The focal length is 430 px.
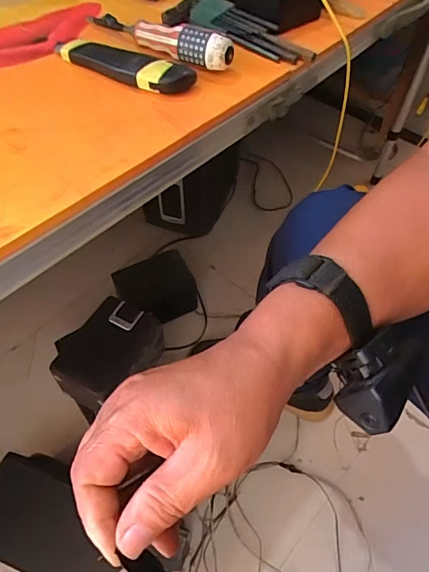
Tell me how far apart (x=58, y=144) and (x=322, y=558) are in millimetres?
668

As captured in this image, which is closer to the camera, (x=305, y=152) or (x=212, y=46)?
(x=212, y=46)

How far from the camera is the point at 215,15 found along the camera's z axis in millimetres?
464

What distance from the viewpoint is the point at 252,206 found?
1.07 meters

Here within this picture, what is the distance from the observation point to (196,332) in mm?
863

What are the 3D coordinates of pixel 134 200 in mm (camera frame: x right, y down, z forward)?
(-69, -74, 365)

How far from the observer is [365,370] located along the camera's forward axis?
25.3 centimetres

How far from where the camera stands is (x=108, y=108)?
0.39 m

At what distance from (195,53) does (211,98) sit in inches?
1.97

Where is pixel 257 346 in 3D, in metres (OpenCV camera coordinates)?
(0.024, 0.033, 0.233)

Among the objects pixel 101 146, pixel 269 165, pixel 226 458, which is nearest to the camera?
pixel 226 458

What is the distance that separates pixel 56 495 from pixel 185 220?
62.8 cm

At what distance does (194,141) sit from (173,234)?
661 millimetres

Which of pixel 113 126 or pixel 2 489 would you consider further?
pixel 2 489

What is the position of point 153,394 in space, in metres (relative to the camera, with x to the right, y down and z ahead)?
(-0.030, 0.053, 0.211)

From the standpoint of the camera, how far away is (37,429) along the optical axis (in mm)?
737

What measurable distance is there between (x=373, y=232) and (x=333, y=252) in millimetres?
29

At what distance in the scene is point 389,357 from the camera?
0.845ft

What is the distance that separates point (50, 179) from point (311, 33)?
348mm

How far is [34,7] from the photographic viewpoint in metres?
0.50

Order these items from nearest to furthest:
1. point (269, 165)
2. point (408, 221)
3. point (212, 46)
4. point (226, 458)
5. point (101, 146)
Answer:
point (226, 458) → point (408, 221) → point (101, 146) → point (212, 46) → point (269, 165)

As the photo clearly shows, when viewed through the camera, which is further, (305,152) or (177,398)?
(305,152)

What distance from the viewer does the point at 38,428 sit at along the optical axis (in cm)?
73.8
